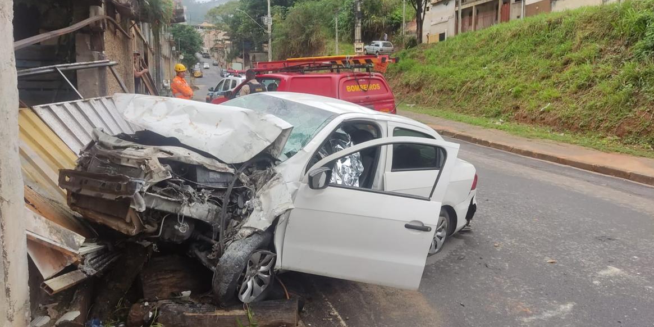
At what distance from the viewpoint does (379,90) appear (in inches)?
411

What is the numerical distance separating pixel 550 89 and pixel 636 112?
3.34 meters

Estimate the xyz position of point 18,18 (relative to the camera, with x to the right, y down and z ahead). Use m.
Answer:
(-5.47, -2.56, 8.71)

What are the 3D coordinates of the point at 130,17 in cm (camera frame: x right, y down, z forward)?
(-465, -344, 1163)

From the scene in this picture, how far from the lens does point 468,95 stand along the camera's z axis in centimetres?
1887

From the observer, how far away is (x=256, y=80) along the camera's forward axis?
36.5 feet

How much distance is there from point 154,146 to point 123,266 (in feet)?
3.23

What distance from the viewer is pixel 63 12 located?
29.5 ft

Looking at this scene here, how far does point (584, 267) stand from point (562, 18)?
1554cm

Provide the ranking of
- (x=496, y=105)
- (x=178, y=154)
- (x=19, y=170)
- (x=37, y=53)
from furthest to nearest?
(x=496, y=105), (x=37, y=53), (x=178, y=154), (x=19, y=170)

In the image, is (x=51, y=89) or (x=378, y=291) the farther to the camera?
(x=51, y=89)

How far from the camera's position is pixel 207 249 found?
380 cm

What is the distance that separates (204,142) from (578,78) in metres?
13.9

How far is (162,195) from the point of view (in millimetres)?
3408

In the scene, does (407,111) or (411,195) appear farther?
(407,111)

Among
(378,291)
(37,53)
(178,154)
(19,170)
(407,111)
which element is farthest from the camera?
(407,111)

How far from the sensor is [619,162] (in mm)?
10708

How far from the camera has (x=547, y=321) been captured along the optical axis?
4102 mm

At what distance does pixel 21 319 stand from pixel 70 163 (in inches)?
82.3

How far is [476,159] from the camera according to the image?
1106 centimetres

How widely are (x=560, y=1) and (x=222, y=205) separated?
29.1 meters

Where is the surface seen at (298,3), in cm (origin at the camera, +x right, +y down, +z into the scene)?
(-283, -1587, 4868)

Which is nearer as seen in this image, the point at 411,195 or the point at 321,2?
the point at 411,195
